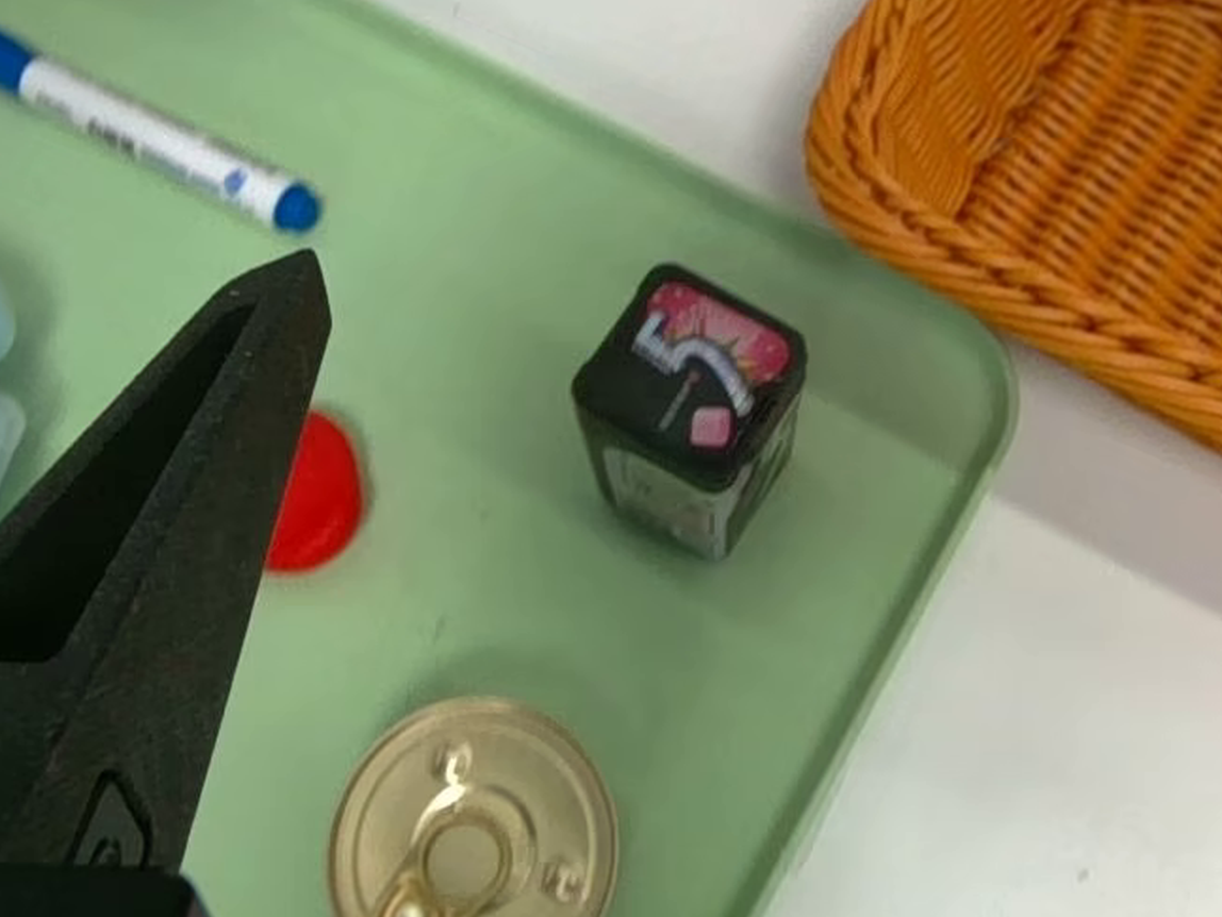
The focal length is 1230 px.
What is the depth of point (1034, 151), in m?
0.37
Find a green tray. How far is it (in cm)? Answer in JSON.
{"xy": [504, 208], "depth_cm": 37.8}
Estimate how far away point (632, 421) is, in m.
0.27
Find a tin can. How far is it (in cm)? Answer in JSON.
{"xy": [472, 859], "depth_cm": 27.4}
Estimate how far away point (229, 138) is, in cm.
39.0
